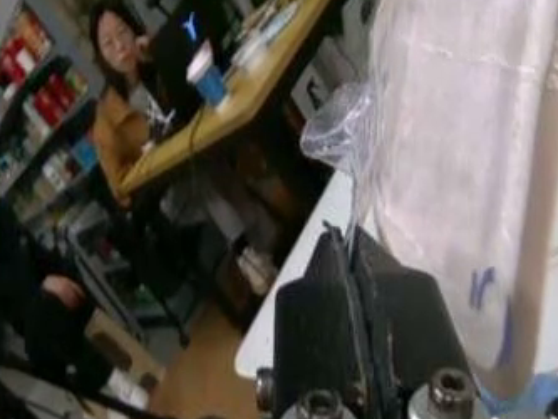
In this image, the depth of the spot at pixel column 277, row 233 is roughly 226 cm.
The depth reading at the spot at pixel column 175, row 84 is 180 cm.
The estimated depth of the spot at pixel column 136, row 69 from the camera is 223 cm.
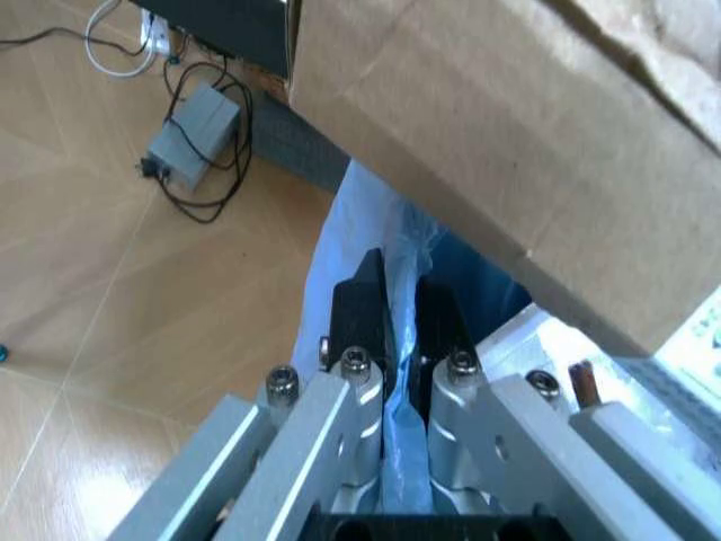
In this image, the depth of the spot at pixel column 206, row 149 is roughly 100 cm.
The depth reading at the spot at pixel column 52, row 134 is 92 cm.
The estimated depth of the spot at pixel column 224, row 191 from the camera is 101 cm.
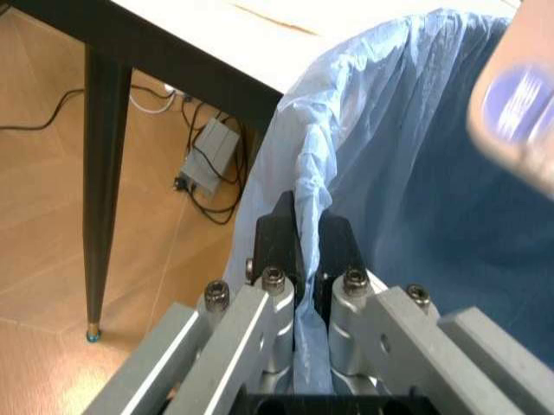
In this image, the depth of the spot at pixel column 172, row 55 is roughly 22 cm.
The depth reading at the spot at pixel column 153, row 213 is 94 cm.
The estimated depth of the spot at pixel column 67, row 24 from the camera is 22 cm.
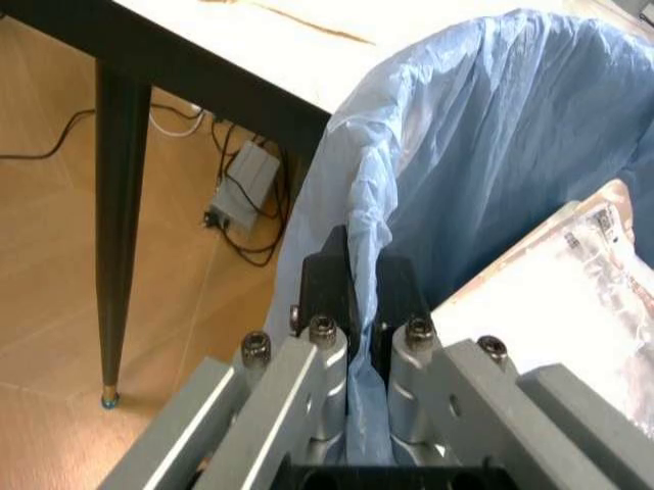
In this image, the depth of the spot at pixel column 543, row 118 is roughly 18 cm.
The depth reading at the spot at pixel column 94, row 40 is 22 cm.
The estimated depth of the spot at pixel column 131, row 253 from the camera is 45 cm.
